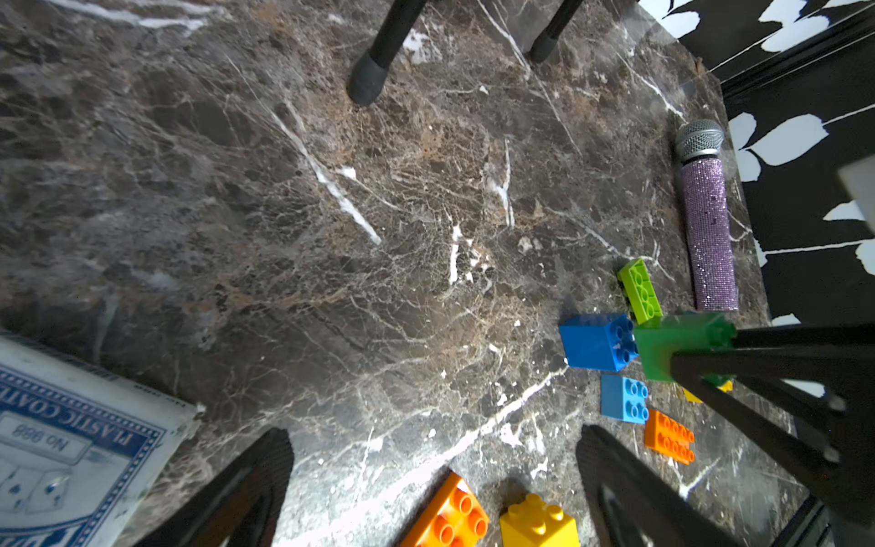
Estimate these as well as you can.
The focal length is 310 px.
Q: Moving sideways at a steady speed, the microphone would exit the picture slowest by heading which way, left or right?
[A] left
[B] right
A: A
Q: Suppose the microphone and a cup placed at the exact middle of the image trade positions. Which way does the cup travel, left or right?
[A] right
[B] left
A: A
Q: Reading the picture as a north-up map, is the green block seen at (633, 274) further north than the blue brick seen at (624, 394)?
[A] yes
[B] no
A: A
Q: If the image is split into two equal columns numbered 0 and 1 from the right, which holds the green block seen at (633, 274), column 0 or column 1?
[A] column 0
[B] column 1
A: A
